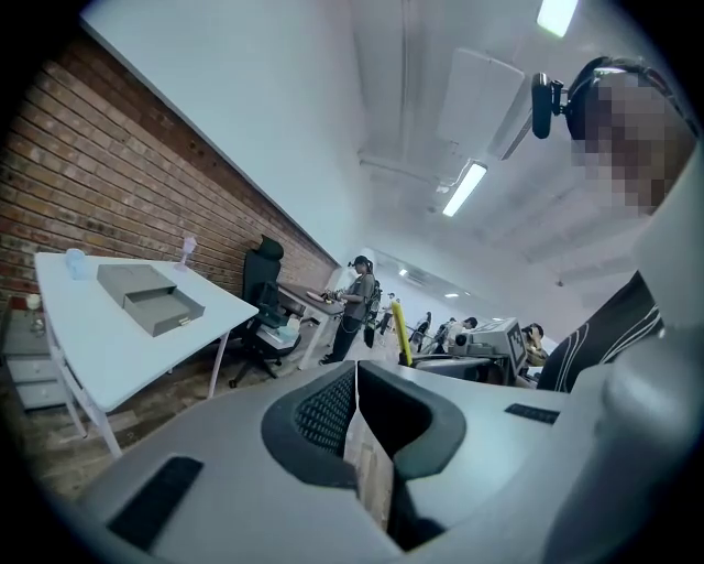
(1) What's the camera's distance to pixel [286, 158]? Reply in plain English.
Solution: The range from the camera to pixel [286, 158] is 104.4 centimetres.
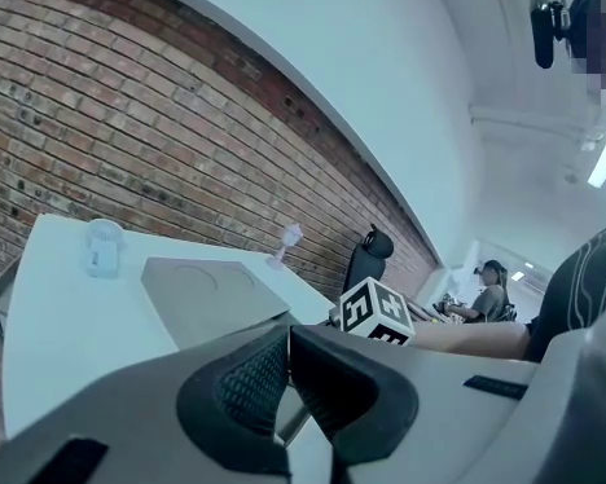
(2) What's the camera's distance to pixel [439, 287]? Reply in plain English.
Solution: The range from the camera to pixel [439, 287] is 277.2 centimetres.
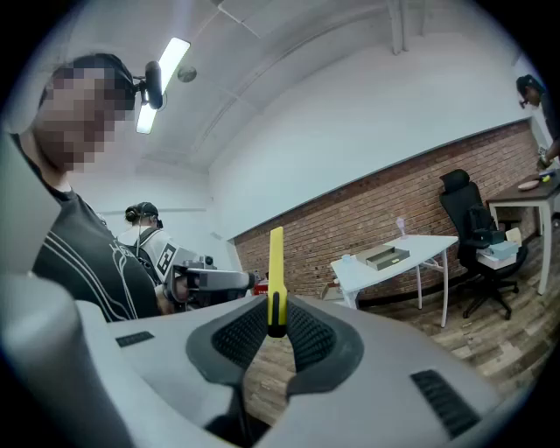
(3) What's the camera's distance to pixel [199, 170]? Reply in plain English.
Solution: The range from the camera to pixel [199, 170] is 229.9 centimetres.
